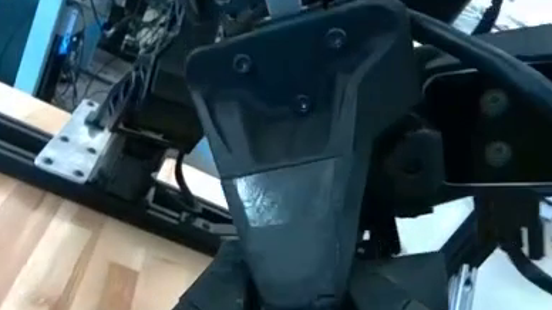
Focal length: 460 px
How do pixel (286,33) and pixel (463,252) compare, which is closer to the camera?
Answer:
pixel (286,33)
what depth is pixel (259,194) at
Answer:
9.9 centimeters
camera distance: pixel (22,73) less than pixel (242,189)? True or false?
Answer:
false
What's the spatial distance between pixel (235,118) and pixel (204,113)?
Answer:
0.9 centimeters
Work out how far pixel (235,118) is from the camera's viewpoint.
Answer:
11.7 centimeters
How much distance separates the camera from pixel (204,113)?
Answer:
11.9 centimeters
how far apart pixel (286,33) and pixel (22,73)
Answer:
218.2 centimeters
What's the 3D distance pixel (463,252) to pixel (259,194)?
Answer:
46.7 centimeters
